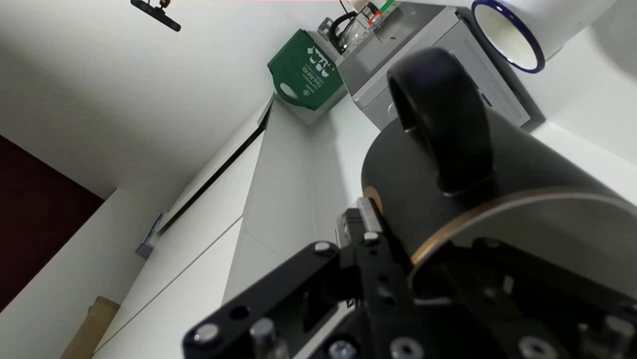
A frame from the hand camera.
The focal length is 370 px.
Subtracting the depth of the surface at (508, 283) from that of the surface at (542, 58) gives 20 cm.
The surface at (177, 121) lies at roughly 153 cm from the camera.
The 3D distance between the surface at (145, 126) and the surface at (508, 283) comes to 165 cm.
The distance from the camera to the surface at (28, 92) is 146 cm.
Between the surface at (8, 69) and the surface at (438, 202), the one more in the foreground is the surface at (438, 202).
The surface at (145, 126) sits 153 cm from the camera.
